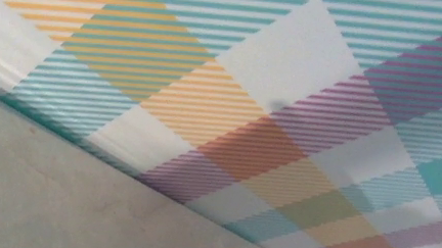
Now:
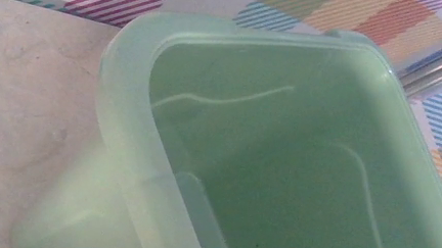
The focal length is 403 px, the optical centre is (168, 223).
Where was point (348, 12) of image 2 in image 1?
[336, 234]
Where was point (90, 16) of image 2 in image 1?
[153, 186]
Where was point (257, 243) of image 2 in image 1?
out of view
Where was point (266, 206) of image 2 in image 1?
out of view
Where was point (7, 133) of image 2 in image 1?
out of view
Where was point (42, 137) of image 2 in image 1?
out of view
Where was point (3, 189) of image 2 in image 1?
out of view
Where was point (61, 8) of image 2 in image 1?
[136, 176]
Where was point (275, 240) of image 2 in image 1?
out of view
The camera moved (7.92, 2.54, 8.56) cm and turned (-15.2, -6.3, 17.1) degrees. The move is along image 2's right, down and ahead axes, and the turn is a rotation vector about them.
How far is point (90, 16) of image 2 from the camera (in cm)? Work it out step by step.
In image 1: (153, 186)
Lens distortion: small
Without the rotation = (153, 186) rotated by (15.2, 6.3, -17.1) degrees = (170, 74)
Parallax in x = 170 - 90 = 80 px
Pixels from centre = 170 - 168 = 2 px
Depth = (focal length · move right - pixels from centre · move ahead) / parallax = (403 · 7.92 - 2 · 8.56) / 80 = (3191.76 - 17.12) / 80 = 3174.64 / 80 = 39.7 cm
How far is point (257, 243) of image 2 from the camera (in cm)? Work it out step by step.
In image 1: out of view, so can't triangulate
Estimated depth ≈ 38.1 cm
